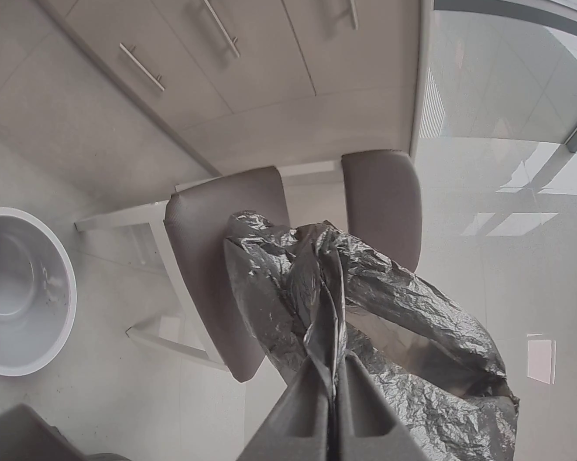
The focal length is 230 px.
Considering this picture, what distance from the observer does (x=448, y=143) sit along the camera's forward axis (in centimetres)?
108.7

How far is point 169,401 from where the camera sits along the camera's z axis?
668 mm

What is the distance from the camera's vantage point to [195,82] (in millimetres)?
466

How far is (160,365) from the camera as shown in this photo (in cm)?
67.6

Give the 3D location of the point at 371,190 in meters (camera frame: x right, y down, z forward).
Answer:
(0.206, -0.101, 0.535)

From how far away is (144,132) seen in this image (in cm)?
64.9

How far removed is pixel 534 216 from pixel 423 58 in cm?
118.5

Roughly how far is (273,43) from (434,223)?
1.050 m

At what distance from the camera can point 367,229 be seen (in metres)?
0.574

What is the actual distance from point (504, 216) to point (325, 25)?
1.220 metres

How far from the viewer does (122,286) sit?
1.952ft

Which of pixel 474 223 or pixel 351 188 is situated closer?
pixel 351 188

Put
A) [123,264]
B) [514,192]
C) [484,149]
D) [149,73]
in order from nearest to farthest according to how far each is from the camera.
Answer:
1. [149,73]
2. [123,264]
3. [514,192]
4. [484,149]

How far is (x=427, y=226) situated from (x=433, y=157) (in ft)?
1.446

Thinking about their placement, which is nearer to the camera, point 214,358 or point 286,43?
point 286,43

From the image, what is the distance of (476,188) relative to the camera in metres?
0.946

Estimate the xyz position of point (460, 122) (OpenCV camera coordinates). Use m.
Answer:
(0.976, -0.646, 0.997)

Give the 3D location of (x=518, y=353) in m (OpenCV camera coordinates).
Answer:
(1.016, 0.572, 0.606)

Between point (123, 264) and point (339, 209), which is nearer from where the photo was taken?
point (123, 264)

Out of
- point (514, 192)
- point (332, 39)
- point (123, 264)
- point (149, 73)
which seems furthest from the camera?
point (514, 192)

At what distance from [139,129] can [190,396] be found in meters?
0.971

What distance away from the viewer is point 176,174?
79.0cm

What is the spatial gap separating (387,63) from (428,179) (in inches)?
36.73
